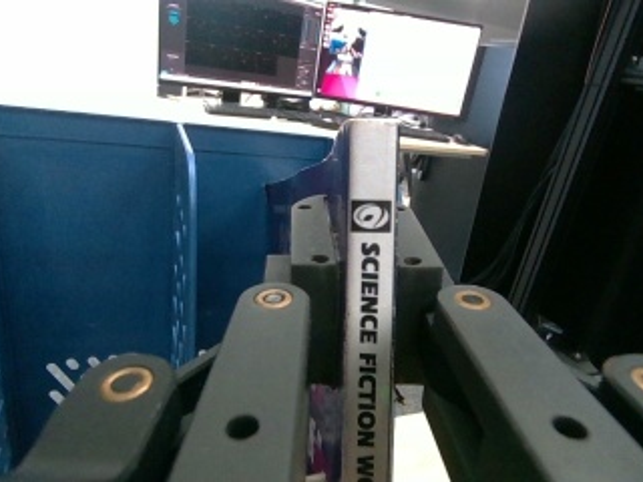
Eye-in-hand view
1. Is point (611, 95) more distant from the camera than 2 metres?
Nope.
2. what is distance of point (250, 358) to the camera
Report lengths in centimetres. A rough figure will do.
6 centimetres.
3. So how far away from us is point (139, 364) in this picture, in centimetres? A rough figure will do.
6 centimetres.
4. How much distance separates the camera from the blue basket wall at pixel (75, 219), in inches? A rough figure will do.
8 inches.
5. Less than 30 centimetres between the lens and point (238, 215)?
Yep.
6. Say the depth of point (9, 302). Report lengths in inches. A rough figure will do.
8 inches.
